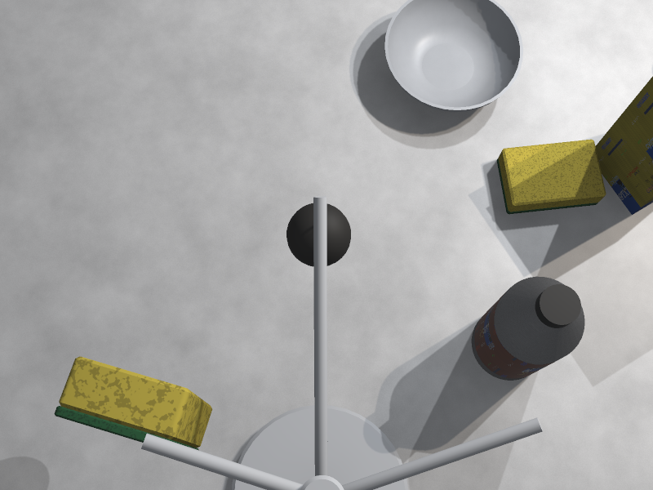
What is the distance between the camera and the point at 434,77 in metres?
0.823

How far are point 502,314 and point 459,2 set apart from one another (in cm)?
34.9

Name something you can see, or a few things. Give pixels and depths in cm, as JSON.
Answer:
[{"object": "ball", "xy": [305, 234], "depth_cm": 48.5}, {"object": "bowl", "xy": [454, 52], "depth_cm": 83.1}]

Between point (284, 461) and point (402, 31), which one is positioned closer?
point (284, 461)

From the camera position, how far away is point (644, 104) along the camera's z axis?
2.228 feet

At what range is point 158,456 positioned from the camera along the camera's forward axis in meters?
0.720

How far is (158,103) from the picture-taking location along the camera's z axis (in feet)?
2.677

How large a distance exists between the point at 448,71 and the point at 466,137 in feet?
0.237

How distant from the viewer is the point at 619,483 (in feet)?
2.354

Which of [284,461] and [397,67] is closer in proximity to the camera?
[284,461]

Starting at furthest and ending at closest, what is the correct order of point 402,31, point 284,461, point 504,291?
point 402,31 > point 504,291 > point 284,461

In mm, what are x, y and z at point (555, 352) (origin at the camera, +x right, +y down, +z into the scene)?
(174, 82, 624)

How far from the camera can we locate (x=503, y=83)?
2.617 ft

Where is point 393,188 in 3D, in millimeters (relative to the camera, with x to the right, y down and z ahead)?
(64, -55, 793)

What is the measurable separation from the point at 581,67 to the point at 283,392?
443mm

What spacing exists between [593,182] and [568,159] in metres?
0.032

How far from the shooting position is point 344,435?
2.338 feet

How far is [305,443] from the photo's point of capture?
71.0 centimetres
